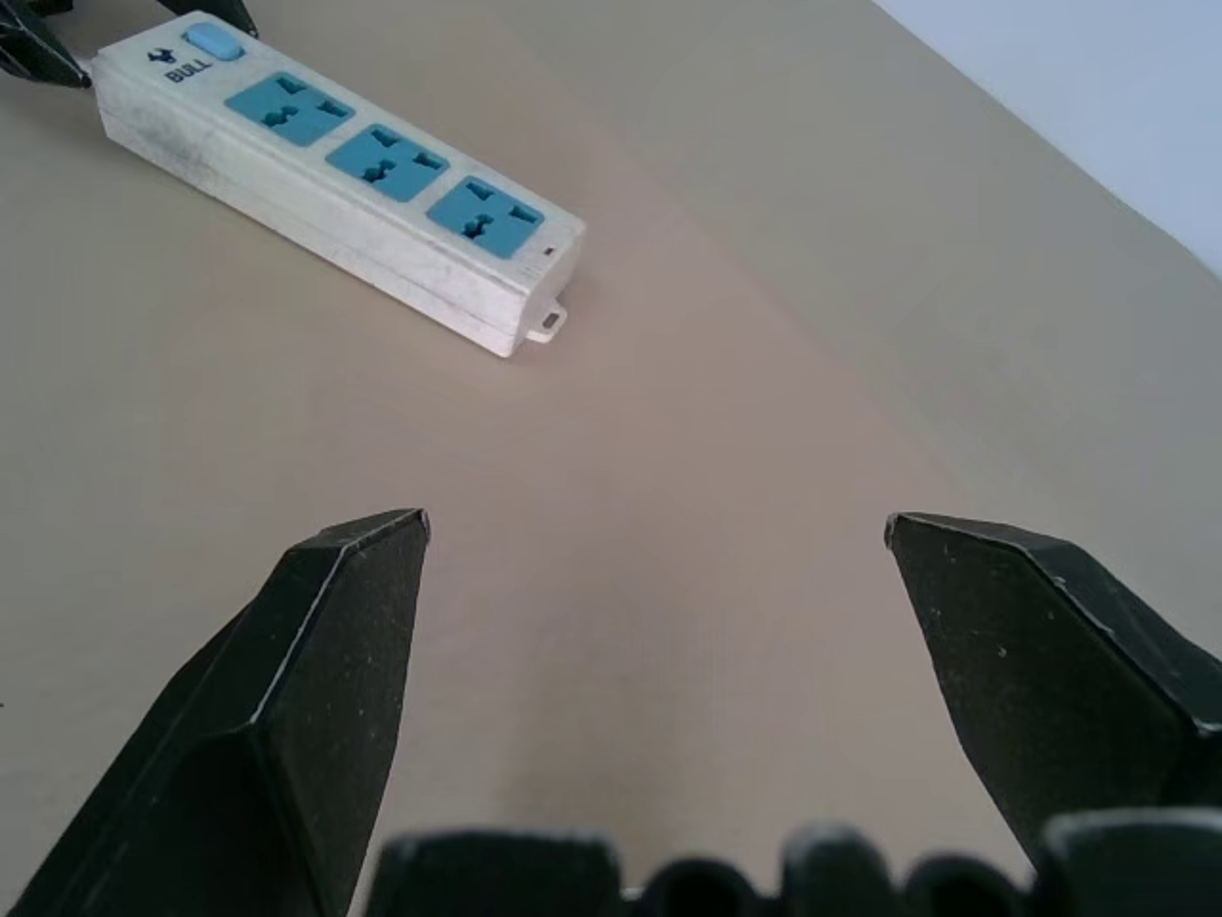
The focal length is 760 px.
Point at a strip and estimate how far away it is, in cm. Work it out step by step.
Pixel: (335, 161)
Endpoints: (108, 48), (554, 295)
Size in the image = sqrt((554 - 108)^2 + (295 - 48)^2) = 510 px
Real size ≈ 16.6 cm
Depth = focal length * real size / size in the image = 760 * 16.6 / 510 = 24.7 cm
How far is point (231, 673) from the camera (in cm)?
6.2
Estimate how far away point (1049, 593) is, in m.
0.070
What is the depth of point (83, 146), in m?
0.274
